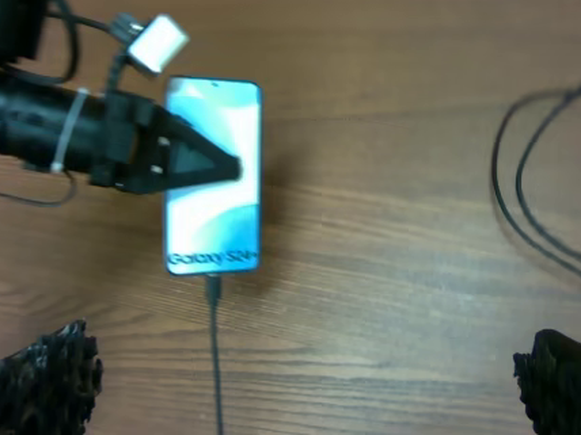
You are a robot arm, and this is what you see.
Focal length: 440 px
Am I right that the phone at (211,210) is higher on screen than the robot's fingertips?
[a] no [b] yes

[b] yes

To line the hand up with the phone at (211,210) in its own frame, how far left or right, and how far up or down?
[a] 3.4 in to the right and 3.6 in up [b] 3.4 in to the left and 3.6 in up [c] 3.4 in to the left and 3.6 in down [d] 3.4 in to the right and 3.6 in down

[c] 3.4 in to the left and 3.6 in down

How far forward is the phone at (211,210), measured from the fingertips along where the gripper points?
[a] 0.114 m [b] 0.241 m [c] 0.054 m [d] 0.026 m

[b] 0.241 m

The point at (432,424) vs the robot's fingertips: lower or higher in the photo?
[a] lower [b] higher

[a] lower

